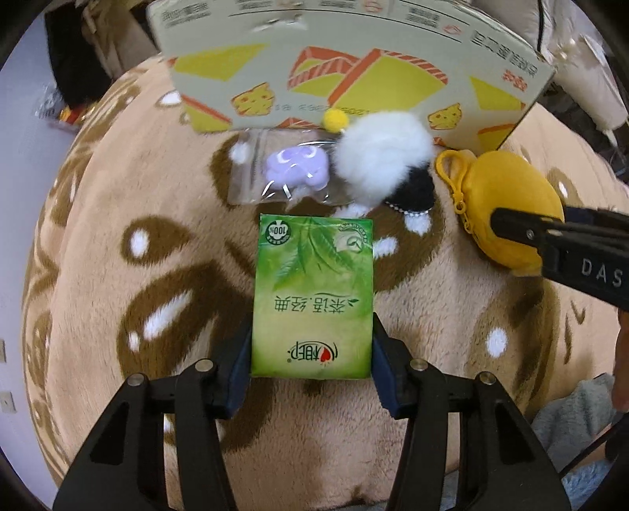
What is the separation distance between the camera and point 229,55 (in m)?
0.09

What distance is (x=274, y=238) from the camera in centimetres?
10.4

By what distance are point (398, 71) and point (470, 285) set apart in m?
0.14

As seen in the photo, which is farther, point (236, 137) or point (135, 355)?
point (236, 137)

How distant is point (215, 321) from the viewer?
12.3 cm

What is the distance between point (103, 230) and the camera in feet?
0.43

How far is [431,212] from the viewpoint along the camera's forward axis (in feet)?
0.47

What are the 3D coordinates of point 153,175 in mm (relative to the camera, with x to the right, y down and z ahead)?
(-114, -59, 141)

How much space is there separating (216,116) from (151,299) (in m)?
0.12

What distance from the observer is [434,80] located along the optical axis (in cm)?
9.9

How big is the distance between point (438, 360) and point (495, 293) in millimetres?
65

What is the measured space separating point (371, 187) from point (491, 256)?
0.10 metres

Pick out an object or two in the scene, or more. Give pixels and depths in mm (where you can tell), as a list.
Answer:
- tan plush blanket [110,188]: 140 mm
- green tissue pack [314,283]: 98 mm
- cardboard box [354,59]: 95 mm
- clear bag [297,168]

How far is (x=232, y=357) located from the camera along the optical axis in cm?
7.9

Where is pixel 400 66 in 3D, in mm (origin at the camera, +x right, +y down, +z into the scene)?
(48, -103, 95)

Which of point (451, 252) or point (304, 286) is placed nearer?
point (304, 286)

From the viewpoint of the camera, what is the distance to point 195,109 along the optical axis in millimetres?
126
